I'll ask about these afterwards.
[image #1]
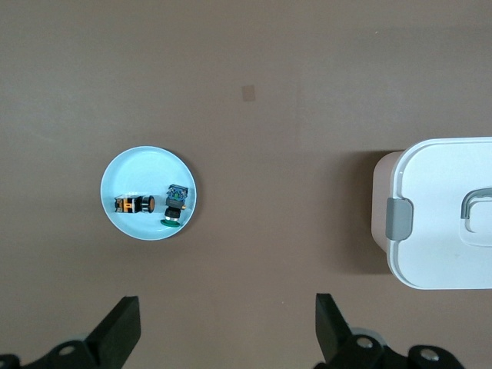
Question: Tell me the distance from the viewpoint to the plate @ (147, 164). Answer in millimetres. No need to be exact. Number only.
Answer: 583

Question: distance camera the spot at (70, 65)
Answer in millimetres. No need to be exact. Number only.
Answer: 557

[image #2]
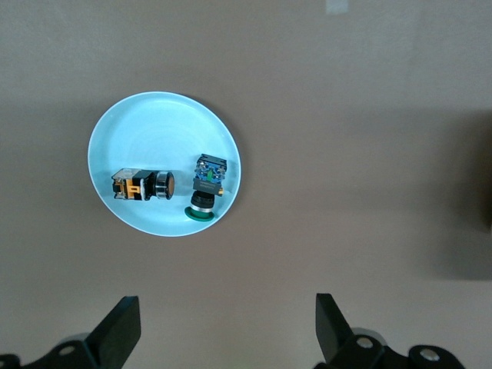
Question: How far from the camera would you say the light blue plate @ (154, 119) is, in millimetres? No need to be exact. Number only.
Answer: 358

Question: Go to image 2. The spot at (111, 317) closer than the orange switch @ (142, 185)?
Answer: yes

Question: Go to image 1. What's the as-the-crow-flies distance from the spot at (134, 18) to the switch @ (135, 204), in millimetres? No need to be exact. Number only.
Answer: 346

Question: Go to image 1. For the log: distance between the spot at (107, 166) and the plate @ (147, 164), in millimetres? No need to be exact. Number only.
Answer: 80

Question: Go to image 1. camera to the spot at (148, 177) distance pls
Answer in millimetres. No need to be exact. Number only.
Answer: 587

